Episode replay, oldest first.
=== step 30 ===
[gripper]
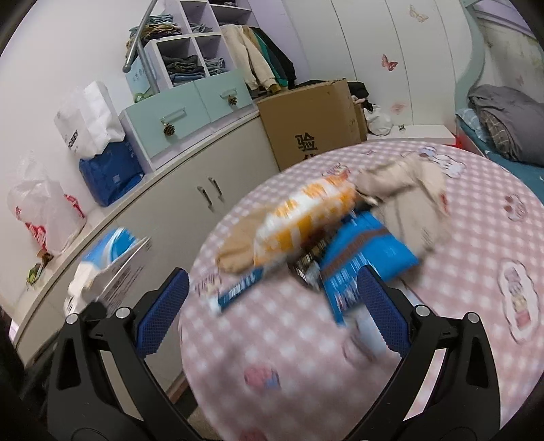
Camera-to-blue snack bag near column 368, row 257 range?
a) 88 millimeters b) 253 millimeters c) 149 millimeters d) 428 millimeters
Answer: c
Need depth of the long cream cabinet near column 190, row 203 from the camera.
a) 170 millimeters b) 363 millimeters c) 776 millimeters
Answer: c
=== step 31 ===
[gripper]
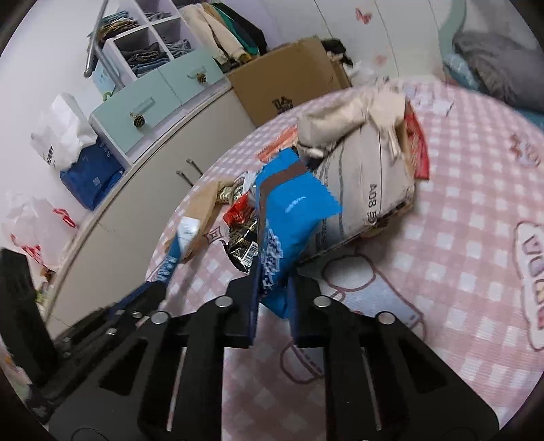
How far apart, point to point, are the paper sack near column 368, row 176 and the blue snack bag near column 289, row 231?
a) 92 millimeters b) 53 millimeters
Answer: b
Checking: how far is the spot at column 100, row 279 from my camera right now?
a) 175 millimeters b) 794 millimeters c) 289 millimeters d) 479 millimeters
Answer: d
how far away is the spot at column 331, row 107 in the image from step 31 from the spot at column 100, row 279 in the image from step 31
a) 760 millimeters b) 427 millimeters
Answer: a
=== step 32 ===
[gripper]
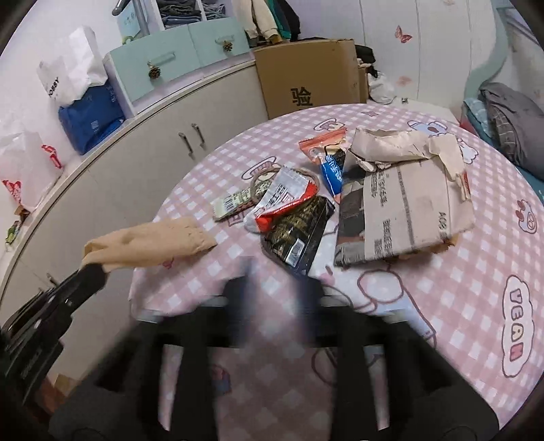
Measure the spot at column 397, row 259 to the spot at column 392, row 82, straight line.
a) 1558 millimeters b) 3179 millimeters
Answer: a
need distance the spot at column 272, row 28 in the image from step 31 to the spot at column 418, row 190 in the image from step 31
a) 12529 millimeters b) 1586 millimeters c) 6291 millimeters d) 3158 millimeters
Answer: b
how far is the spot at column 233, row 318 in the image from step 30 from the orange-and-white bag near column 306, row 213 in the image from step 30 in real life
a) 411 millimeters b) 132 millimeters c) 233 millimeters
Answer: b
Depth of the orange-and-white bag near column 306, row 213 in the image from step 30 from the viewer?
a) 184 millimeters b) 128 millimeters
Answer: a
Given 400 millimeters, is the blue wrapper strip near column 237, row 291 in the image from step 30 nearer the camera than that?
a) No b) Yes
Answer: b
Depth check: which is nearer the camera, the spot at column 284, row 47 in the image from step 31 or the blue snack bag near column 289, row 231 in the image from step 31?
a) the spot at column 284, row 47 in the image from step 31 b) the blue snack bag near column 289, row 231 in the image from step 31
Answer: b
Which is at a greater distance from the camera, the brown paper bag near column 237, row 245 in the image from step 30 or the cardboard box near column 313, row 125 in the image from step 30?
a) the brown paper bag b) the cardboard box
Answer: b
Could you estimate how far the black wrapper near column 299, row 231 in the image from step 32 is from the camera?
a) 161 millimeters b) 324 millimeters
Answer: a
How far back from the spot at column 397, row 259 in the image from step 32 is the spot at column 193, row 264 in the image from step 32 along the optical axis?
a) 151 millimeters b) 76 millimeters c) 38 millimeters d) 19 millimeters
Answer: c
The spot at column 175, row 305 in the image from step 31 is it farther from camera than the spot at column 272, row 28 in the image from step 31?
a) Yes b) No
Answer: b
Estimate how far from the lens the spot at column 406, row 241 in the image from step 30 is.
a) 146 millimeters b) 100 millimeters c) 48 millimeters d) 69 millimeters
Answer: a
